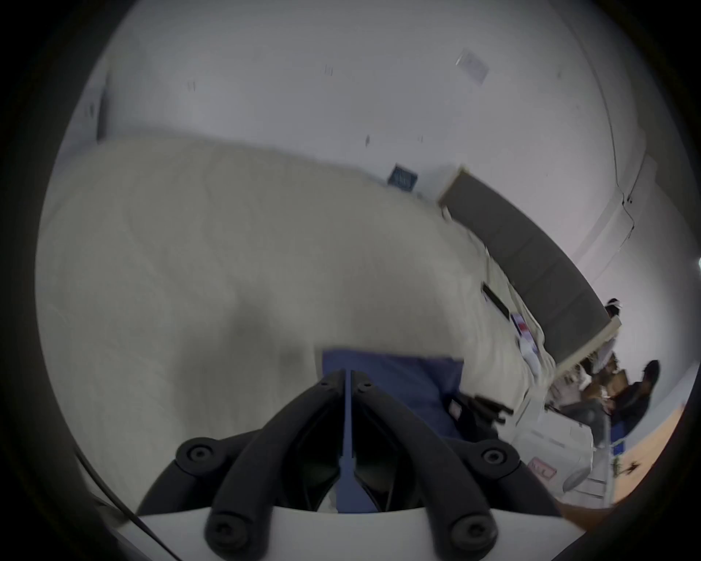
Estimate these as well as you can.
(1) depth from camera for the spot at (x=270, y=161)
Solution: 21.5 inches
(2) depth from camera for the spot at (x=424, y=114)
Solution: 33.0 inches
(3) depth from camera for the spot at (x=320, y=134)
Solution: 33.9 inches
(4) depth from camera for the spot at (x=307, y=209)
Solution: 16.9 inches
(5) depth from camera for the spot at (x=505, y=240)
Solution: 29.8 inches
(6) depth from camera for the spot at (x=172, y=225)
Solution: 9.3 inches
